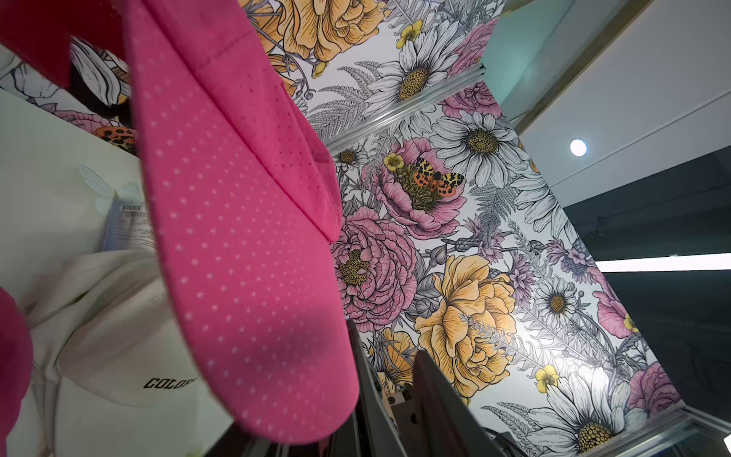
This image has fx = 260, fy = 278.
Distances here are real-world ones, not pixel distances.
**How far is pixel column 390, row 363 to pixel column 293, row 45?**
approx. 770 millimeters

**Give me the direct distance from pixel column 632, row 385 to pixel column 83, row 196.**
approx. 1250 millimeters

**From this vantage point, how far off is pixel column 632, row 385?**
approx. 671 millimeters

